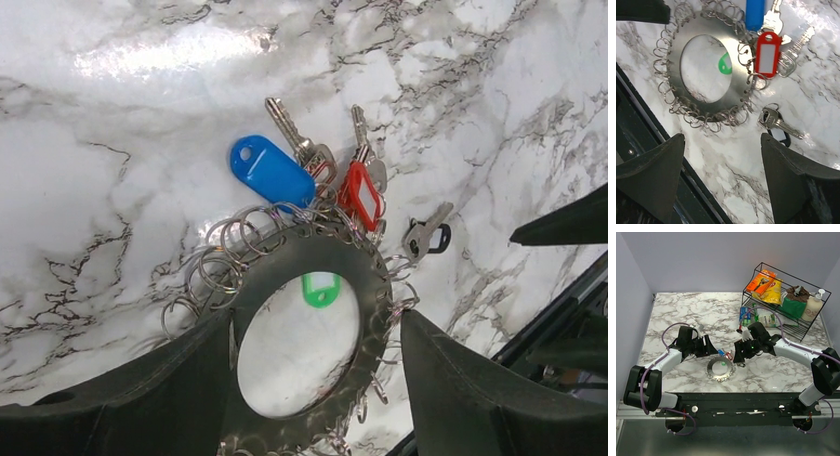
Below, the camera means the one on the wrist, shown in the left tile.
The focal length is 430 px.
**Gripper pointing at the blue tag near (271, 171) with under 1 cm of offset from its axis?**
no

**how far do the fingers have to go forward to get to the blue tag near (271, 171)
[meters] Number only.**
0.077

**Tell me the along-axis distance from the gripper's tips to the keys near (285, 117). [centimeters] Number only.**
9.9

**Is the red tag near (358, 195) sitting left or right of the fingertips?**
right

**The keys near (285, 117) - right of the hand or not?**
no

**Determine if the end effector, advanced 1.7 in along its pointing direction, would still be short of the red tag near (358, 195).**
yes

